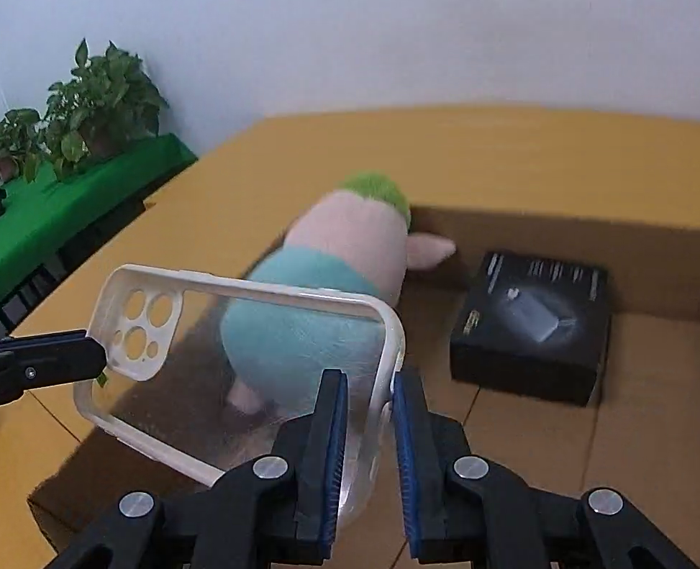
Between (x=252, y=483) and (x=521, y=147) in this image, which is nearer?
(x=252, y=483)

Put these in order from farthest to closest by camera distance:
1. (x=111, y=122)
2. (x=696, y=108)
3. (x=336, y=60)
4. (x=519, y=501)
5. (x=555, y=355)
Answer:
(x=111, y=122)
(x=336, y=60)
(x=696, y=108)
(x=555, y=355)
(x=519, y=501)

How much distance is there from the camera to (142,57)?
100.6 cm

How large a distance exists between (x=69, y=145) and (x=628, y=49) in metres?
1.200

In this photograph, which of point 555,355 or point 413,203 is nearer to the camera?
point 555,355

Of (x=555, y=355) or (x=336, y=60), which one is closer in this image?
(x=555, y=355)

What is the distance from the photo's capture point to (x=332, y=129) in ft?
2.578

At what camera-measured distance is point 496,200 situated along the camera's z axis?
0.468 metres

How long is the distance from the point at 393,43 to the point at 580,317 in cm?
66.2

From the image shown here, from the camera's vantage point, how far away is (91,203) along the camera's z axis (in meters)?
0.976

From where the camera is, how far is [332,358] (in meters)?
0.136

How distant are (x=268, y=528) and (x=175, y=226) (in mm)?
613

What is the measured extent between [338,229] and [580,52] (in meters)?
0.587

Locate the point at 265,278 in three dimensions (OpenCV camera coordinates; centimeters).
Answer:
(-5.1, -0.3, 26.8)

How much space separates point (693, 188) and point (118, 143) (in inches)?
48.95

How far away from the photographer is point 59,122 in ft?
3.085

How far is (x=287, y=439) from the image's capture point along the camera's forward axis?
0.282ft

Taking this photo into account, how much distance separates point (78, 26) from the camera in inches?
40.62

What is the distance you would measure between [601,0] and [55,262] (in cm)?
133.2

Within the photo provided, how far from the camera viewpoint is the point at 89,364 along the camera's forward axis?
168 millimetres

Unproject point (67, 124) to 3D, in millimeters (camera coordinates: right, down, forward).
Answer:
(-754, -412, 946)

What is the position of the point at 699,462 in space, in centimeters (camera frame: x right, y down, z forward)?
(20.9, 11.1, 19.0)

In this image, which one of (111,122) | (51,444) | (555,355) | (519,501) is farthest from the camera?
(111,122)
